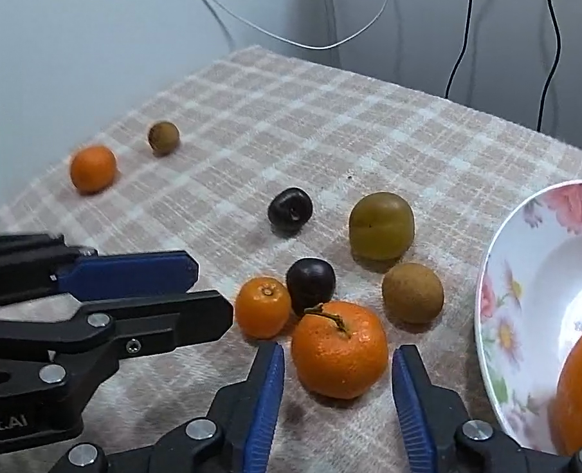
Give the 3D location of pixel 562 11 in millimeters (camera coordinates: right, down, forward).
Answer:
(282, -250, 301)

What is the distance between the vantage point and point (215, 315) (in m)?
0.14

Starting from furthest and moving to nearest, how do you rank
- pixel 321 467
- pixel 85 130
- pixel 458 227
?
pixel 85 130, pixel 458 227, pixel 321 467

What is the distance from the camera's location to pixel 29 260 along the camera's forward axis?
0.437ft

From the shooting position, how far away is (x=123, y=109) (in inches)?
14.87

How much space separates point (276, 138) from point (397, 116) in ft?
0.30

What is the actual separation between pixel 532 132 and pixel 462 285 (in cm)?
16.2

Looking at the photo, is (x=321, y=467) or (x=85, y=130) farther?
(x=85, y=130)

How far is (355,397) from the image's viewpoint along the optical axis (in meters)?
0.15

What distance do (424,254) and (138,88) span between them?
34.3 cm

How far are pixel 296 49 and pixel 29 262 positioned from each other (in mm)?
488

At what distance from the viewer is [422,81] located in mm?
501

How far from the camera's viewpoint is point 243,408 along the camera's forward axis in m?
0.09

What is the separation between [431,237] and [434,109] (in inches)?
5.29

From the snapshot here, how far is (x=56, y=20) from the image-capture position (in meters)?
0.28

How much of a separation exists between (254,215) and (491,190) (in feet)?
0.47

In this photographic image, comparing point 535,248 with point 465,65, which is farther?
point 465,65

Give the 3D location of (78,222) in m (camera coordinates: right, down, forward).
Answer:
(-0.155, -0.012, 0.259)

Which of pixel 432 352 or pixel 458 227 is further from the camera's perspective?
pixel 458 227

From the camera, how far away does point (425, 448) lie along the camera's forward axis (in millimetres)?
70

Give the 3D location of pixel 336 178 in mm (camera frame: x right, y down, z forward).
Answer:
(28, -36, 243)

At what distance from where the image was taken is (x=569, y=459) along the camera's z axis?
0.193 feet

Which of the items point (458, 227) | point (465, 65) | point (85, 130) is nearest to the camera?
point (458, 227)
